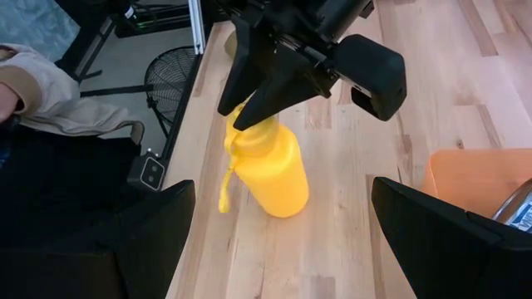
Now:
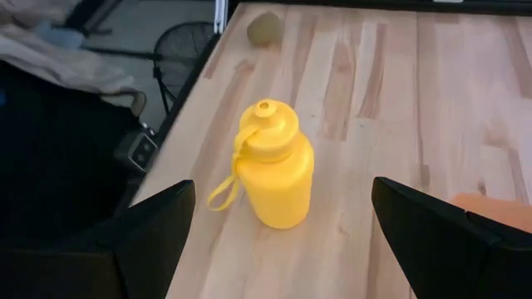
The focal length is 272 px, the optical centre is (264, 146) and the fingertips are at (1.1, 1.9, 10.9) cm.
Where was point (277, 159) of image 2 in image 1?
[263, 151]
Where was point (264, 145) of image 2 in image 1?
[249, 142]
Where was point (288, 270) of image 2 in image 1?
[299, 251]
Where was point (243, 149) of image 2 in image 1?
[233, 149]
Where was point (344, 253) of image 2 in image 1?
[347, 226]
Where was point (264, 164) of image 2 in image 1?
[254, 158]
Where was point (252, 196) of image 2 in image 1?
[253, 191]
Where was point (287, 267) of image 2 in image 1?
[298, 249]
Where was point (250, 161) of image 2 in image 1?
[242, 159]
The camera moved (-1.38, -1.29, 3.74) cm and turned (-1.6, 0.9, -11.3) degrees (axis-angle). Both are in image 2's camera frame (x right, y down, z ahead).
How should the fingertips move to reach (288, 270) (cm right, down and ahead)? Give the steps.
Match in image 1: (299, 251)
Lens distortion: small
With the camera's turn undone = (299, 251) rotated by (1.6, -0.9, 11.3) degrees = (274, 247)
Parallax in y = 247 - 270 = -23 px
Pixels from centre = 247 - 146 = 101 px
Depth = (focal length * move down - pixels from centre * move ahead) / parallax = (272 * (-1.29) - 101 * 3.74) / (-23) = (-350.88 - 377.74) / (-23) = -728.62 / (-23) = 31.7 cm
Right of the camera = (x - centre x) * depth / focal length = (288 - 264) * 31.7 / 272 = 2.8 cm
Down from the camera = (y - centre y) * depth / focal length = (270 - 146) * 31.7 / 272 = 14.5 cm
From the fingertips = (right, down, depth) - fingertips = (2.8, 14.5, 31.7) - (1.1, 1.9, 10.9) = (1.7, 12.6, 20.8) cm
Between the fingers? no
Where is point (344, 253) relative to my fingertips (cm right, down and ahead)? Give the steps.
Match in image 1: (347, 226)
Lens distortion: small
With the camera's turn undone = (347, 226) rotated by (1.6, -0.9, 11.3) degrees = (325, 232)
Parallax in y = 232 - 253 = -21 px
Pixels from centre = 232 - 146 = 86 px
Depth = (focal length * move down - pixels from centre * move ahead) / parallax = (272 * (-1.29) - 86 * 3.74) / (-21) = (-350.88 - 321.64) / (-21) = -672.52 / (-21) = 32.0 cm
Right of the camera = (x - centre x) * depth / focal length = (344 - 264) * 32.0 / 272 = 9.4 cm
Down from the camera = (y - centre y) * depth / focal length = (253 - 146) * 32.0 / 272 = 12.6 cm
From the fingertips = (right, down, depth) - fingertips = (9.4, 12.6, 32.0) - (1.1, 1.9, 10.9) = (8.3, 10.7, 21.1) cm
Between the fingers? no
